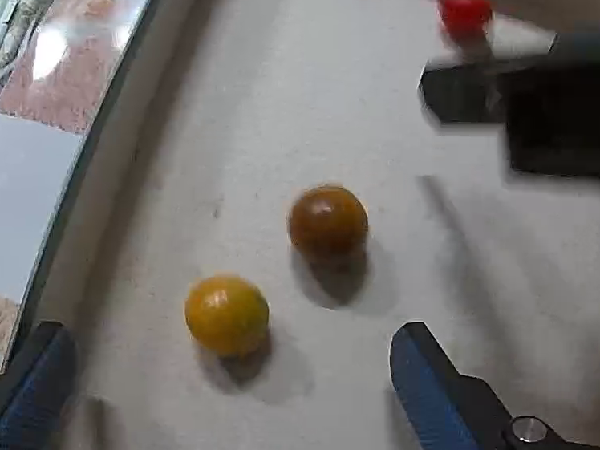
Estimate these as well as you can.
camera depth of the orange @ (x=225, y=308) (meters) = 0.12
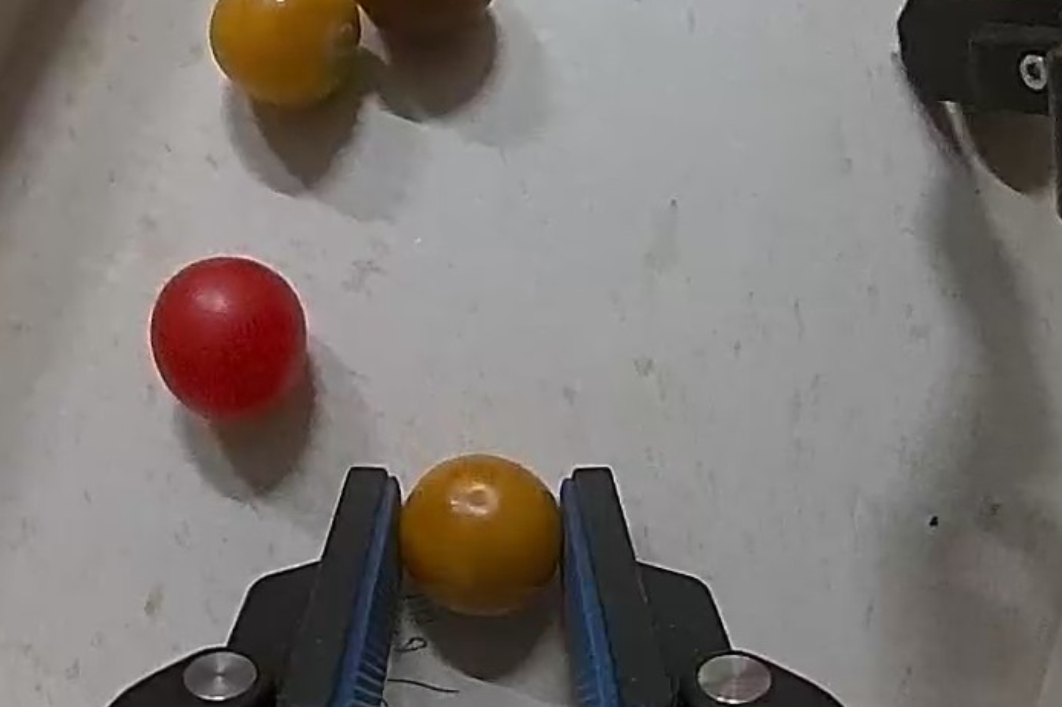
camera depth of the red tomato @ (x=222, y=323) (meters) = 0.12
